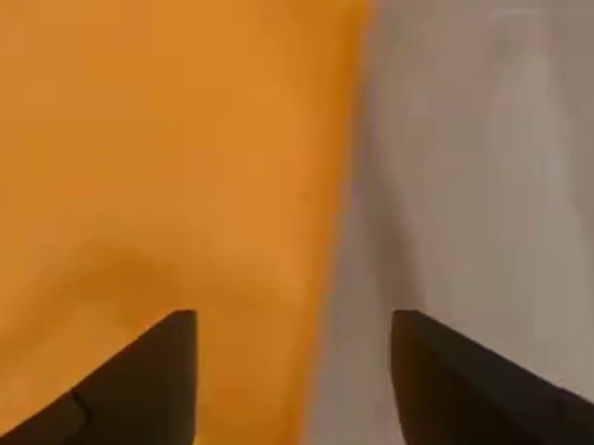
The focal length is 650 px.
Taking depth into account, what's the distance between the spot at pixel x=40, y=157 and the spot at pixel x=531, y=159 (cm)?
About 11.5 cm.
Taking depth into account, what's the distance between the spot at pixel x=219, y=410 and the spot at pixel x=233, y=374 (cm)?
About 0.9 cm.
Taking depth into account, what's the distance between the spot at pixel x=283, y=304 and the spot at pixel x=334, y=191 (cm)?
About 2.9 cm.
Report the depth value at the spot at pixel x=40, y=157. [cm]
About 13.8 cm.
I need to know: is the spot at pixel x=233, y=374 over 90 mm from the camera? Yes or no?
Yes.
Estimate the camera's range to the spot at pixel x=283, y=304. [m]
About 0.148 m.
